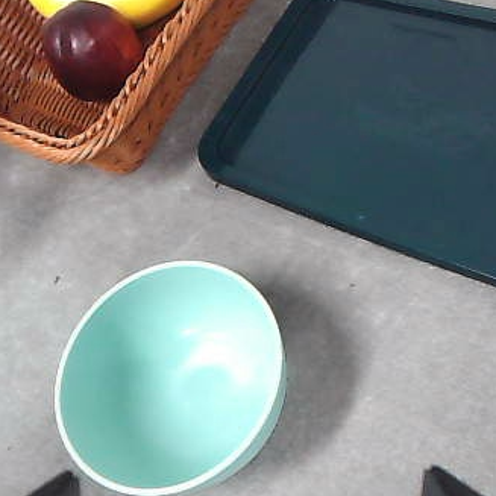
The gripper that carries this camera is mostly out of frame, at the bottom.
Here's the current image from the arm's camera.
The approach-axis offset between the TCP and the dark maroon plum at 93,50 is 37.0cm.
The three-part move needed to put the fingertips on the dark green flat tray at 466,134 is 12.1cm to the right, 3.4cm up and 29.4cm forward.
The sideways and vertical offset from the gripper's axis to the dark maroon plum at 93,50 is 10.1cm to the left and 7.8cm up.
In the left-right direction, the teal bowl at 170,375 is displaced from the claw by 4.5cm to the left.
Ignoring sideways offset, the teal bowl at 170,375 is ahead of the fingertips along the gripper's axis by 24.1cm.
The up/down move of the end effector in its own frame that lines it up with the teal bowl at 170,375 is 9.1cm down.
